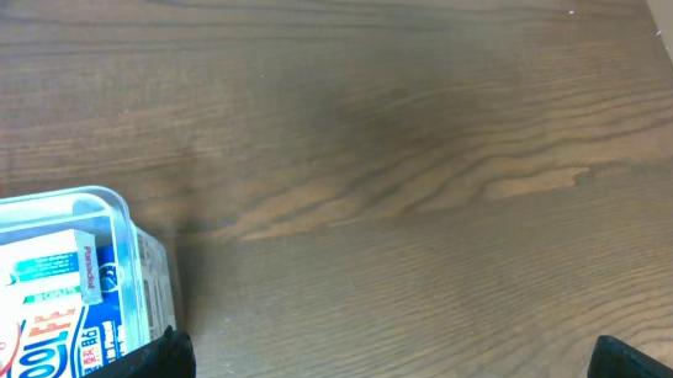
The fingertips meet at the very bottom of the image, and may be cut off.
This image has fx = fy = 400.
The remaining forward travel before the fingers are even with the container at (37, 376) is 12.1 centimeters.
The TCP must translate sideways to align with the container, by 23.4 centimeters left.
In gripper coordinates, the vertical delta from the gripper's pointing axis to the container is 13.1 centimeters down.
